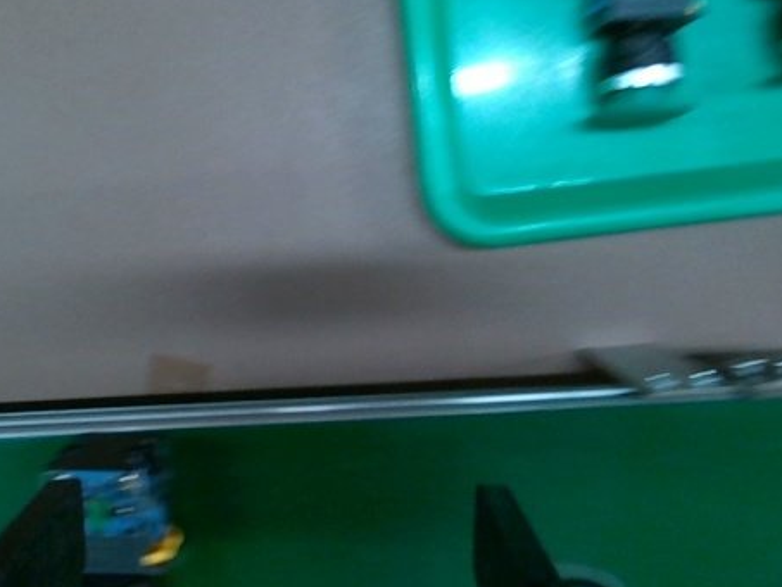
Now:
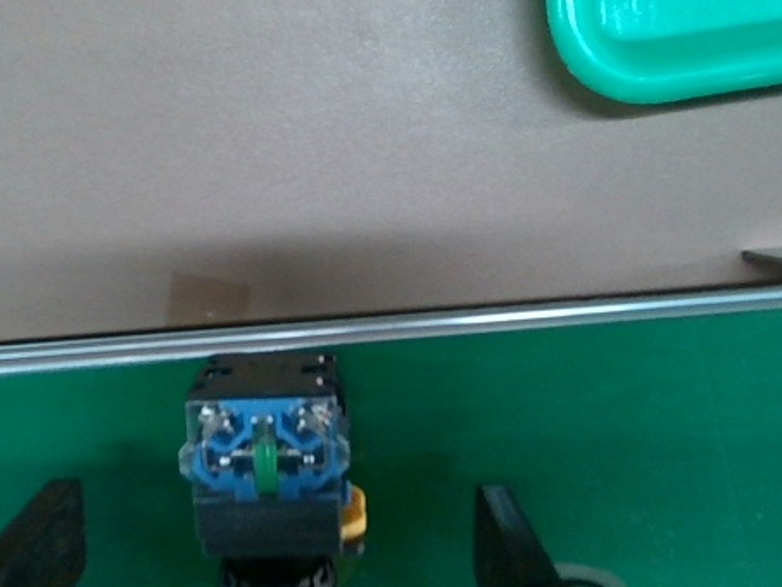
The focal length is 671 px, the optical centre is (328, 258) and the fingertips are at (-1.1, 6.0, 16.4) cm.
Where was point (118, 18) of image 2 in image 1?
[113, 166]
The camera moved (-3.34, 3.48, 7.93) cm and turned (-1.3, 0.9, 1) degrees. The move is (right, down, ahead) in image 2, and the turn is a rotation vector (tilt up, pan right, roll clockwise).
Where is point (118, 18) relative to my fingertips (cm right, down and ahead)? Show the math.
In image 1: (113, 166)
Lens distortion: small
With the camera's turn undone = (113, 166) rotated by (1.3, -0.9, -1) degrees = (99, 154)
Shift in y = 154 - 18 = 136 px
Pixels from centre = 154 - 258 = -104 px
Depth = (focal length * move down - pixels from centre * move ahead) / shift = (671 * 3.48 - (-104) * 7.93) / 136 = (2335.08 - (-824.72)) / 136 = 3159.8 / 136 = 23.2 cm
Right of the camera = (x - centre x) * depth / focal length = (118 - 328) * 23.2 / 671 = -7.3 cm
Down from the camera = (y - centre y) * depth / focal length = (18 - 258) * 23.2 / 671 = -8.3 cm
From the fingertips = (right, down, depth) - fingertips = (-7.3, -8.3, 23.2) - (-1.1, 6.0, 16.4) = (-6.2, -14.3, 6.8) cm
Is that point where the fingertips would close? no
